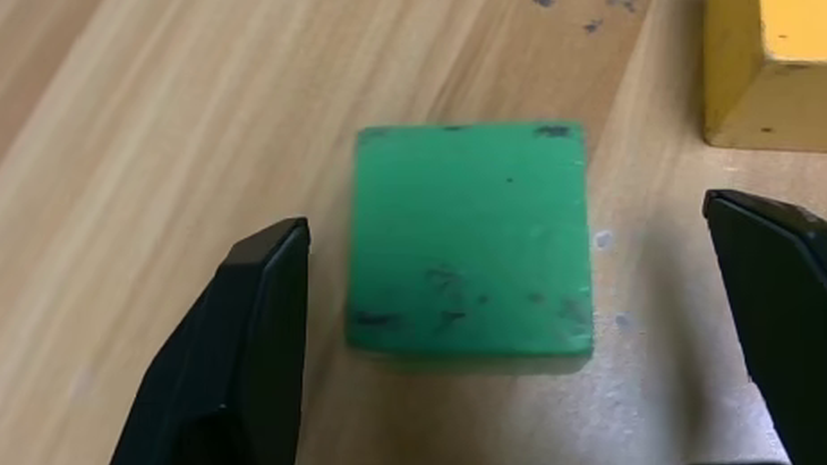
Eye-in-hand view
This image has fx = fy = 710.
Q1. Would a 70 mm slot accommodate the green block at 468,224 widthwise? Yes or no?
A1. yes

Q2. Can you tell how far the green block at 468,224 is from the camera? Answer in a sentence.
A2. The green block at 468,224 is at a depth of 0.119 m.

